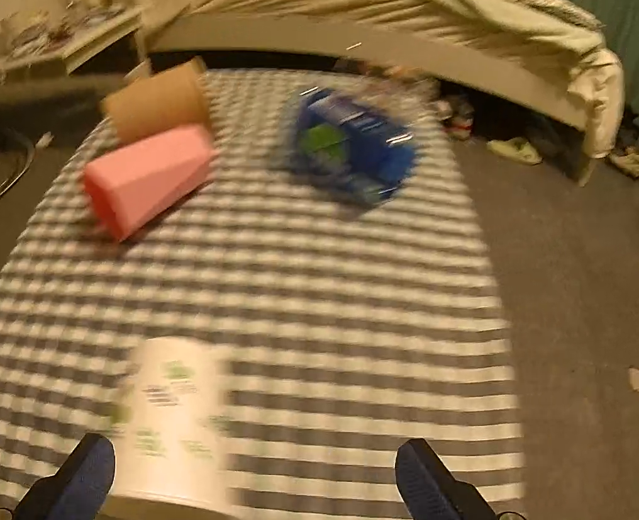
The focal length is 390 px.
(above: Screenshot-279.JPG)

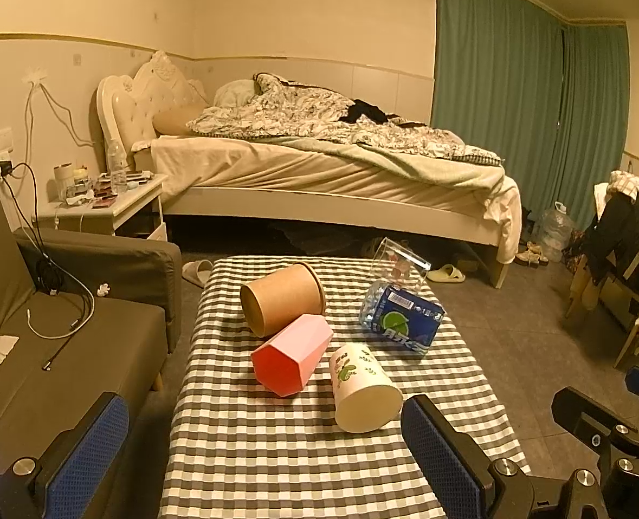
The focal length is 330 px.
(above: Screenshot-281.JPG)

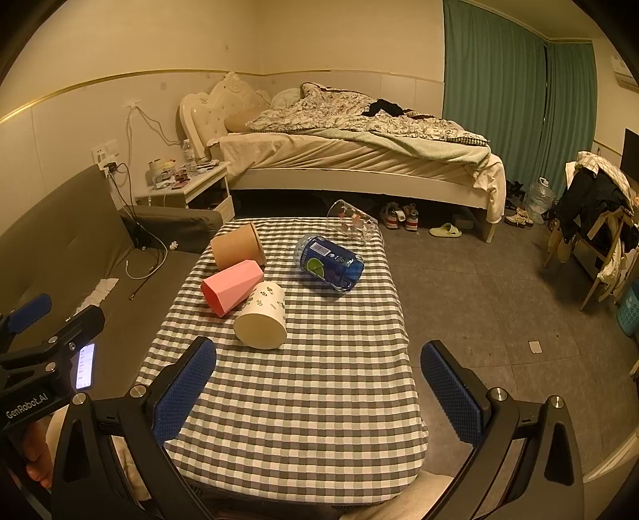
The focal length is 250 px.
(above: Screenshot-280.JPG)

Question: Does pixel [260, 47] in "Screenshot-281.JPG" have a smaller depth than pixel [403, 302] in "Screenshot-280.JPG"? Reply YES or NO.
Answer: NO.

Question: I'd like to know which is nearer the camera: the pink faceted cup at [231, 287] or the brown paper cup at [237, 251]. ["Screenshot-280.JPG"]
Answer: The pink faceted cup.

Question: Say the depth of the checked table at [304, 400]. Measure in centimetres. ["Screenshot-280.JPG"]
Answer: 27.3 cm.

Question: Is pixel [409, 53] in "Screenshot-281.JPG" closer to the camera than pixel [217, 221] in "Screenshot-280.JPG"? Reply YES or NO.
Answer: NO.

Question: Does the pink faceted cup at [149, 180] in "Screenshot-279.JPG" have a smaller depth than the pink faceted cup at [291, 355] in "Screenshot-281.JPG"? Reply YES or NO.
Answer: YES.

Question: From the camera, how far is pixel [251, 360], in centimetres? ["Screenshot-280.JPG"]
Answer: 31.8 cm.

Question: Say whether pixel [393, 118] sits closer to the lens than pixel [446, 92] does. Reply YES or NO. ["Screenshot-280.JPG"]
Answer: YES.

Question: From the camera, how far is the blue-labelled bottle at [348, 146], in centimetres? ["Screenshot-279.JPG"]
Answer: 29.4 cm.

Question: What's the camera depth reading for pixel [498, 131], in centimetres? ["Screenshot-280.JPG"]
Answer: 209.1 cm.

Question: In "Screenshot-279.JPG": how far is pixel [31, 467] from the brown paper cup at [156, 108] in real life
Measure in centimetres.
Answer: 28.9 cm.

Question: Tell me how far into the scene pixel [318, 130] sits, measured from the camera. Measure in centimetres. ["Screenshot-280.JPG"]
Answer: 131.9 cm.

